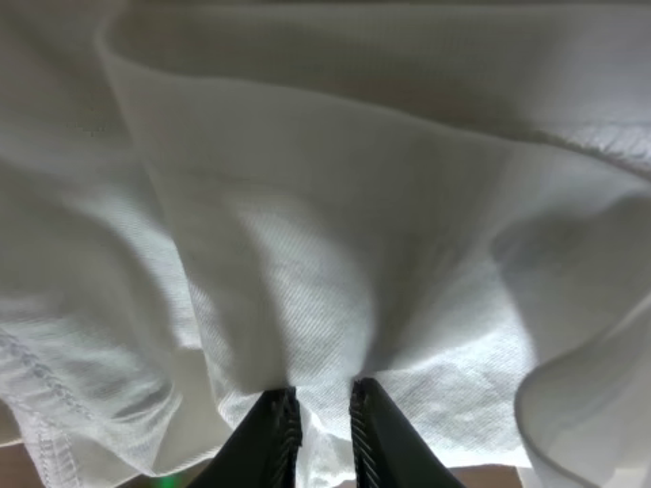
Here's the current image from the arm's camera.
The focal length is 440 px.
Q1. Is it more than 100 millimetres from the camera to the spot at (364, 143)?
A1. No

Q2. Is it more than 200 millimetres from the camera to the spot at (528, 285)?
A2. No

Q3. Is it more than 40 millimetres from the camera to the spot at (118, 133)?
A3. Yes

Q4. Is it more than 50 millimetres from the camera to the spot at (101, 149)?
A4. Yes

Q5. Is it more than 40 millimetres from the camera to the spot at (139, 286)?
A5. Yes

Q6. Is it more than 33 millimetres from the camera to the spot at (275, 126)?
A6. Yes

